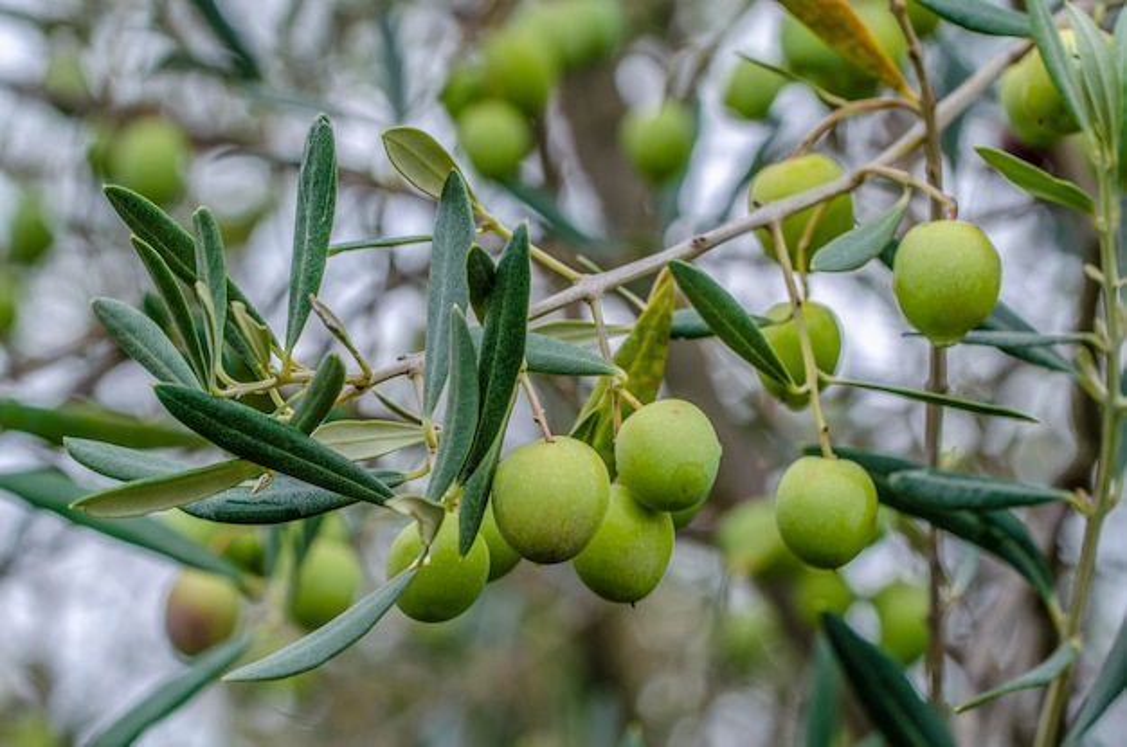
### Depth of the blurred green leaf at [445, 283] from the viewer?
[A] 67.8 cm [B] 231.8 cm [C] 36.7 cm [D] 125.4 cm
C

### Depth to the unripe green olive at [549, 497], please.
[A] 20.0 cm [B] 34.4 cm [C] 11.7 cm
B

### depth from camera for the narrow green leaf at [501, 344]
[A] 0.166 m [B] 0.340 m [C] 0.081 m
B

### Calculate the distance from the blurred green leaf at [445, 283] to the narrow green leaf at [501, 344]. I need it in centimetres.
3.1 cm.

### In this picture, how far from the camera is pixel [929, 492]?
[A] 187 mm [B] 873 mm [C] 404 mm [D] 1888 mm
C

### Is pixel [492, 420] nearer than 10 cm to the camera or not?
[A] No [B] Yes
A

